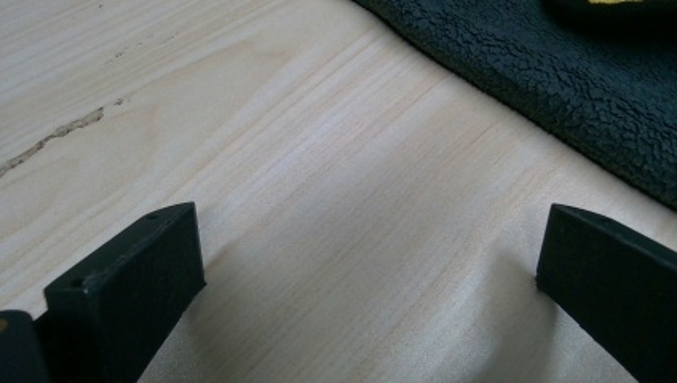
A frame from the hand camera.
Please tell me the depth of the point at (347, 232) as seen from the camera.
Answer: 103 mm
The point at (347, 238) is how far from the camera?
Answer: 102 mm
What distance is the point at (128, 146) from the camera at?
Answer: 117 mm
Camera distance of the point at (465, 32)?
Answer: 129 mm
Depth reading at the point at (510, 102)?
Answer: 123 mm
distance camera the point at (390, 174)
Answer: 112 mm
What's the depth to the point at (123, 200)?
Answer: 108 mm
What's the straight distance from the point at (347, 232) over to the point at (510, 102)?
Answer: 76 mm
